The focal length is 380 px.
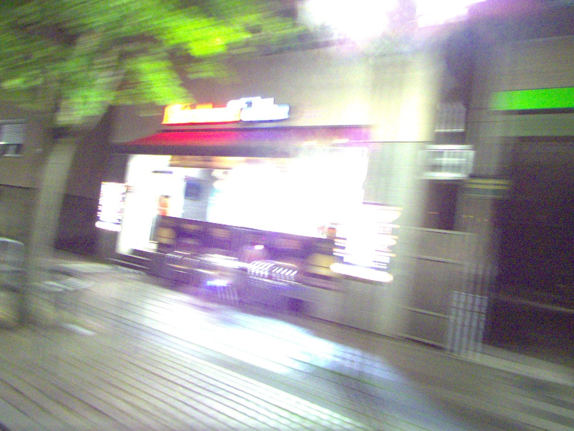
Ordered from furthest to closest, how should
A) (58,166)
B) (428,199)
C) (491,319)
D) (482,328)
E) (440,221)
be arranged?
(491,319)
(440,221)
(482,328)
(428,199)
(58,166)

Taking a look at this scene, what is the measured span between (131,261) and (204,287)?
268 cm

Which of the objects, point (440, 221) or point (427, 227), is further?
point (440, 221)

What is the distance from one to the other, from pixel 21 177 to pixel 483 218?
45.7 ft

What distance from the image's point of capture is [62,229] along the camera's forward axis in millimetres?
13065

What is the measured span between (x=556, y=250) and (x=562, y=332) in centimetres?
3517

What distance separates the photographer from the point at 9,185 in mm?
13132

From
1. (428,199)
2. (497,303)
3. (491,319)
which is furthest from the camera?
(497,303)

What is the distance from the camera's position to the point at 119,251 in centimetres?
990

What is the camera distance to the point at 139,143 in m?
8.22

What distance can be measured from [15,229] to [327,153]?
12.2m

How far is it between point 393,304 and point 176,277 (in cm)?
505

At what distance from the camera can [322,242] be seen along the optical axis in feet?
23.7

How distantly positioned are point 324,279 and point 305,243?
0.78 m

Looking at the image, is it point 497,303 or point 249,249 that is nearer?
point 249,249

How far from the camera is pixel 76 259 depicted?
389 inches

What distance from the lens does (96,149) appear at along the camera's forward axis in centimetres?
1379

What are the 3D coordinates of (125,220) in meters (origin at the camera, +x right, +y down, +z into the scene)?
(-4.37, 0.13, 9.96)

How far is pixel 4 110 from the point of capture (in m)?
13.7

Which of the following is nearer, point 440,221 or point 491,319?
point 440,221

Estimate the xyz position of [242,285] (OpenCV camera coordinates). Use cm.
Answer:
(-95, 142, 789)

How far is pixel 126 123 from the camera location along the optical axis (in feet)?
33.7

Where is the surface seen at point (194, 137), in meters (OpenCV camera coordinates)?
(-2.03, -1.63, 8.16)
